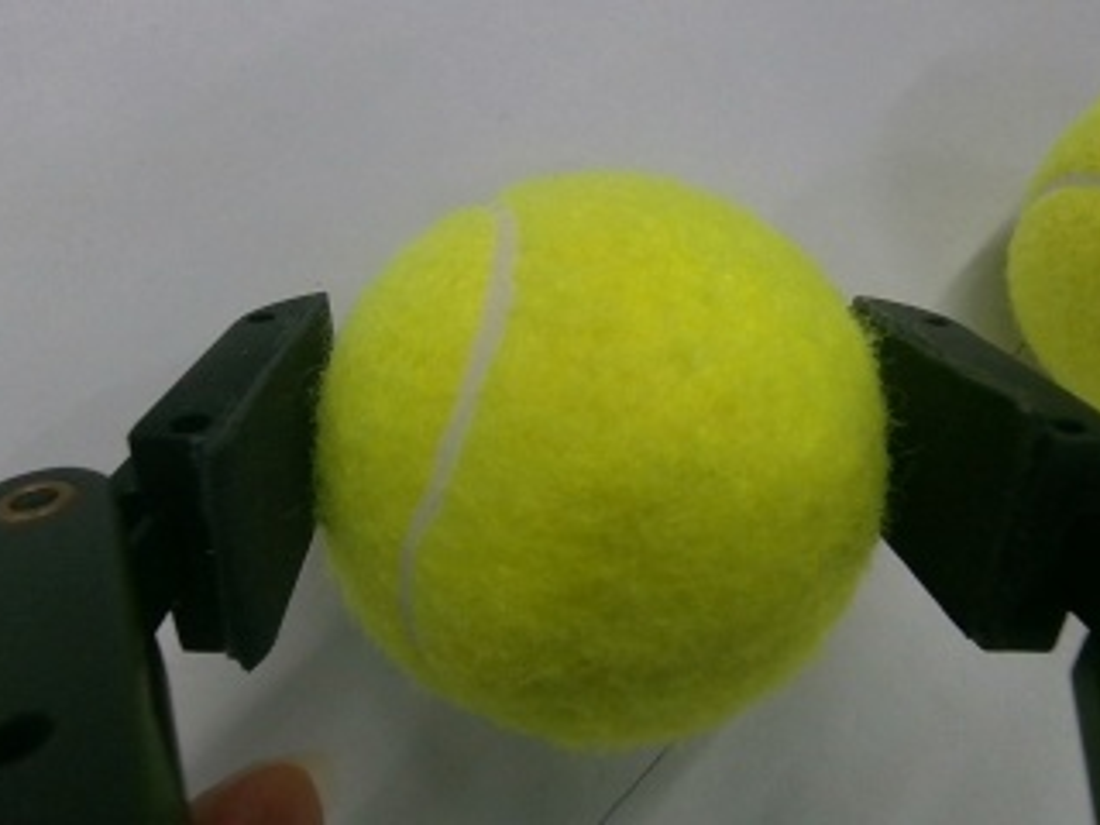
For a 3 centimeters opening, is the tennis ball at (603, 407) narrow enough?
No.
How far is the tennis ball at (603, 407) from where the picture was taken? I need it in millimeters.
56 millimeters from the camera.
